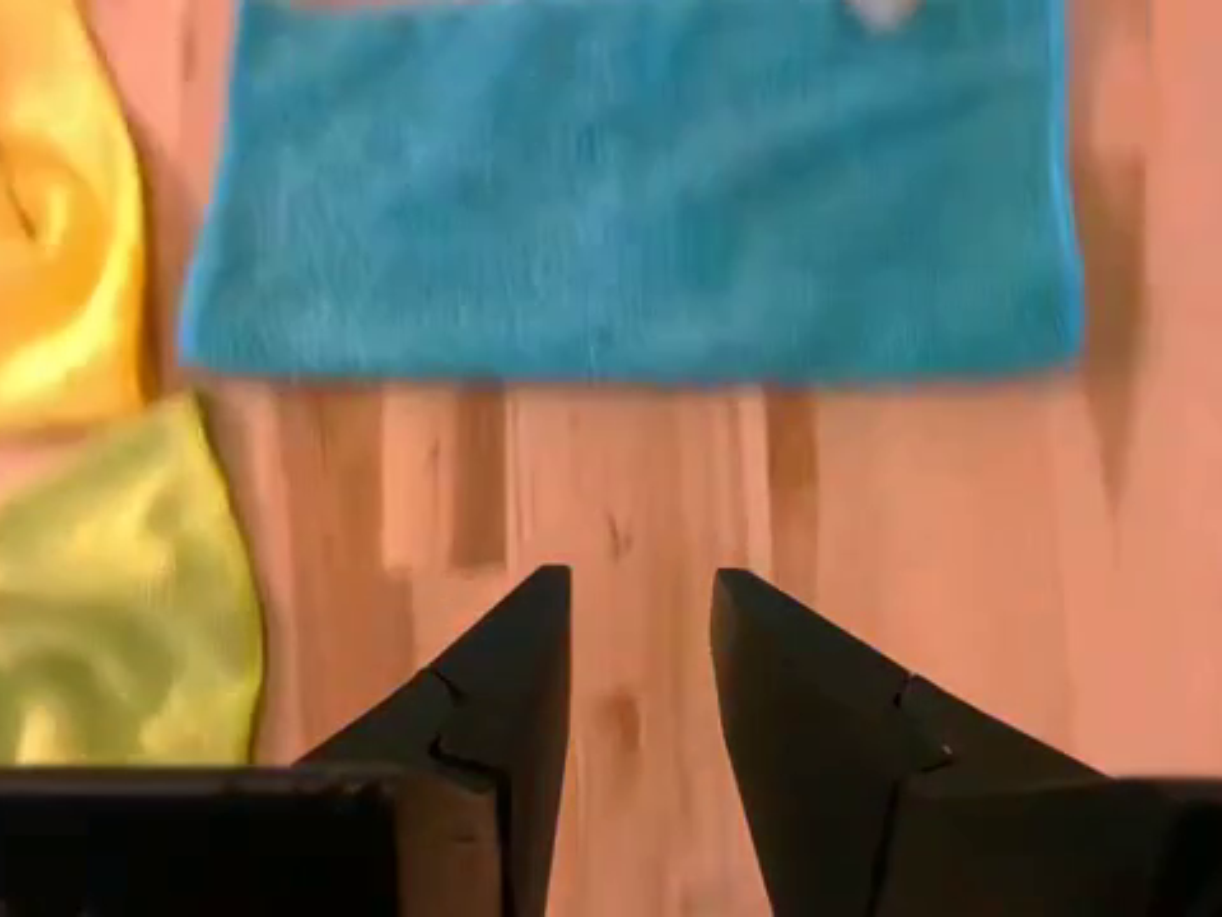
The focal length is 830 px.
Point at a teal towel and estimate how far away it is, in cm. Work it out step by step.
Pixel: (627, 189)
Endpoints: (212, 193), (1070, 193)
Apparent size = 1070 − 212 = 858 px
Real size ≈ 31.0 cm
Distance from the camera = focal length × real size / apparent size = 830 × 31.0 / 858 = 30.0 cm
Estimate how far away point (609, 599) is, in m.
0.279
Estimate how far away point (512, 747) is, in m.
0.061
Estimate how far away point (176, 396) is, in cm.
30.9
